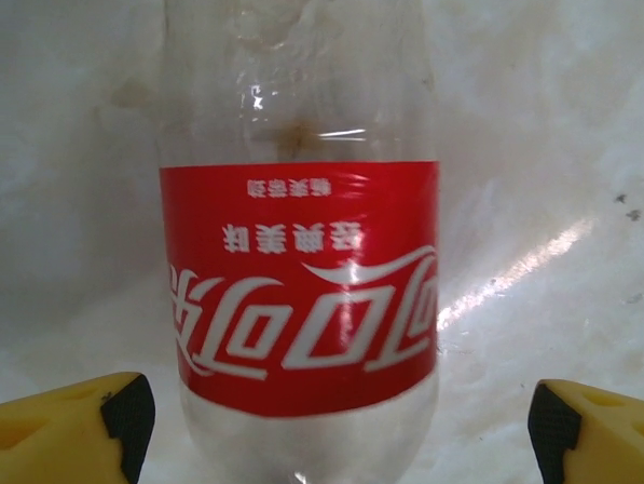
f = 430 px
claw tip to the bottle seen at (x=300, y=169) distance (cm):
5.3
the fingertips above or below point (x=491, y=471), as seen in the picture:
above
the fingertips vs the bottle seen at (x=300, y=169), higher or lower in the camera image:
lower
